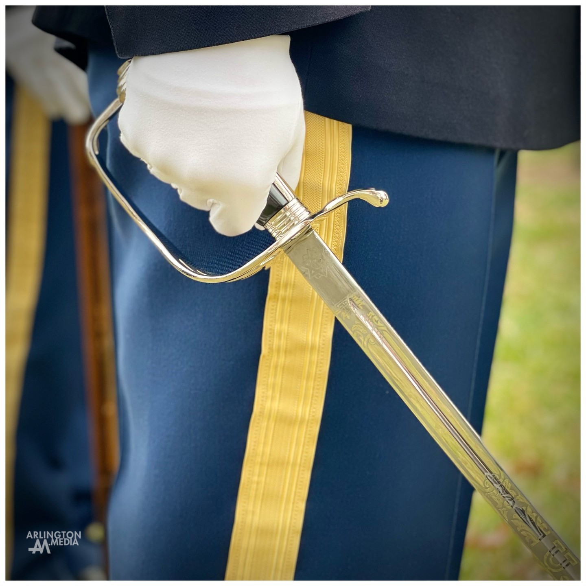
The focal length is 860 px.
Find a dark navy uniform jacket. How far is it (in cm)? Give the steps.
Location: (383, 63)
Opposite edges: (38, 14), (575, 88)
Size in the image = √((575 - 38)² + (88 - 14)²) = 542 px
Actual size ≈ 33.3 cm
Depth = focal length × actual size / size in the image = 860 × 33.3 / 542 = 52.8 cm
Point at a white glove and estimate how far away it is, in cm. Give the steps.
Location: (218, 125)
Opposite edges: (134, 58), (294, 188)
Size in the image = √((294 - 134)² + (188 - 58)²) = 206 px
Actual size ≈ 11.5 cm
Depth = focal length × actual size / size in the image = 860 × 11.5 / 206 = 48.0 cm
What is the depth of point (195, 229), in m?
0.534
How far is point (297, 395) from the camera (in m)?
0.540
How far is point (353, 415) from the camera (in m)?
0.552
